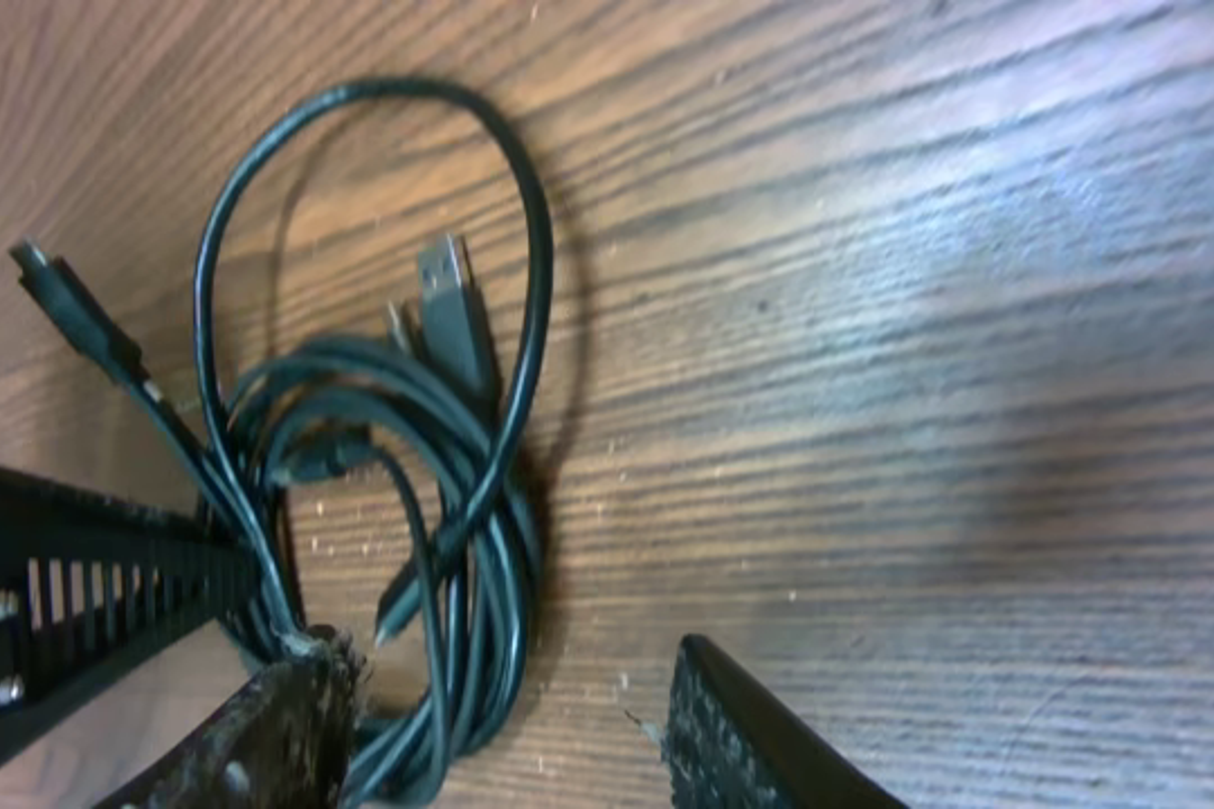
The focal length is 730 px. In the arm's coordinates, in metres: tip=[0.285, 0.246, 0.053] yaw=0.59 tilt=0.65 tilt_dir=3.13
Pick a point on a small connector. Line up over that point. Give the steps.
Small connector: pixel (459, 351)
Where the gripper would land: (686, 551)
Offset right in the picture: about -0.055 m
Offset up in the picture: about 0.040 m
Picture right, in the arm's axes = (cos(yaw), sin(yaw)) = (cos(0.59), sin(0.59)) = (0.831, 0.556)
Picture up, in the arm's axes = (-sin(yaw), cos(yaw)) = (-0.556, 0.831)
Move = offset right * picture right + offset up * picture up = -0.055 * (0.831, 0.556) + 0.040 * (-0.556, 0.831) = (-0.068, 0.003) m
Target = tip + move = (0.285, 0.246) + (-0.068, 0.003) = (0.217, 0.249) m
Length of the move = sqrt((-0.068)^2 + 0.003^2) = 0.068 m
Already lined up (within 0.02 m)? 0.068 >= 0.02, so no
